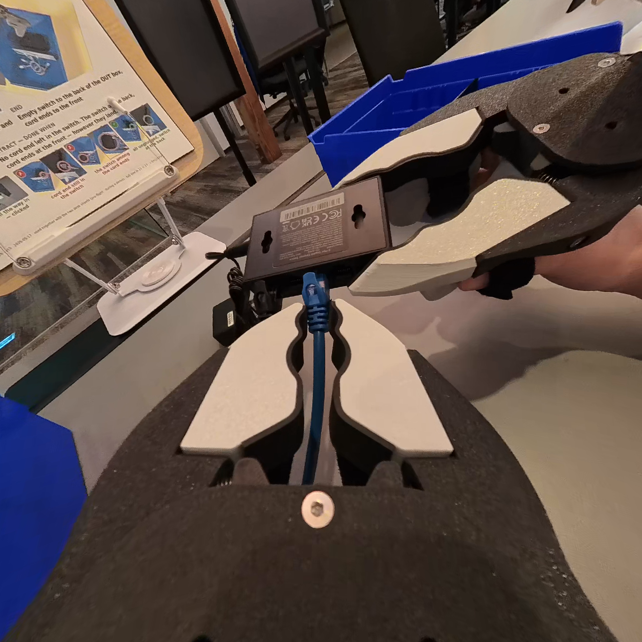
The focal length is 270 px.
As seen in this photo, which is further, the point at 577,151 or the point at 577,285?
the point at 577,285

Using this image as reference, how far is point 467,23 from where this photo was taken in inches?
143.26

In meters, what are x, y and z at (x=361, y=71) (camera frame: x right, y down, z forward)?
(0.628, -3.856, 4.161)

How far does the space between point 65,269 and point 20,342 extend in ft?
3.894

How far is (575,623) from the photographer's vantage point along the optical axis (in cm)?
4.1

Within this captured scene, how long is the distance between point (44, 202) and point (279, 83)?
3.522 meters

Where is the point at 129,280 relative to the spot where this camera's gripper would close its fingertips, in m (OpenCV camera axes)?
(-0.358, -0.068, 0.359)

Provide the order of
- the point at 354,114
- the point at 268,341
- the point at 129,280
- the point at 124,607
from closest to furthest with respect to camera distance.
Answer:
the point at 124,607 < the point at 268,341 < the point at 354,114 < the point at 129,280

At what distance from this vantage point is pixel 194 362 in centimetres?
31.5

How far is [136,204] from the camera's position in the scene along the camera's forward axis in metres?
0.342

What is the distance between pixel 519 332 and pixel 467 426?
0.634 feet

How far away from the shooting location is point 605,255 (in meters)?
0.138

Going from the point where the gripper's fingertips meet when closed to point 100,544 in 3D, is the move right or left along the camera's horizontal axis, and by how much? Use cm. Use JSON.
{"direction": "left", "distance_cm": 3.8}

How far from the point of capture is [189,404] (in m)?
0.073

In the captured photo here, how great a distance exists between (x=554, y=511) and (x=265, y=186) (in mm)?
651

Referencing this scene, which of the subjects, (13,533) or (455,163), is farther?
(13,533)

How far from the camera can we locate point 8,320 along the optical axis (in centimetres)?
262.6

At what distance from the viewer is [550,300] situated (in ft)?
0.739

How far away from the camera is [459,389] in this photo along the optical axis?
205 mm

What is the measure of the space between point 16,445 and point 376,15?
1.409 m

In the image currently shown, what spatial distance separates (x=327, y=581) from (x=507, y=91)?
0.208 m

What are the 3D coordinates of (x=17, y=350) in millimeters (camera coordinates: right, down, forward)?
(-2427, 236, 2152)

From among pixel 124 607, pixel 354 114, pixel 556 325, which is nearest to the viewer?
pixel 124 607

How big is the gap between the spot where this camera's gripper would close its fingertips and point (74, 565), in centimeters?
11.8

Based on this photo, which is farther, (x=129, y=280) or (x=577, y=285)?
(x=129, y=280)

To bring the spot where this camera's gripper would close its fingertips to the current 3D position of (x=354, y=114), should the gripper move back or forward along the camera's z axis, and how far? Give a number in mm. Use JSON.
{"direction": "forward", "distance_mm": 276}

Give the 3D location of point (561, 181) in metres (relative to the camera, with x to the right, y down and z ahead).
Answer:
(0.098, -0.057, 0.110)
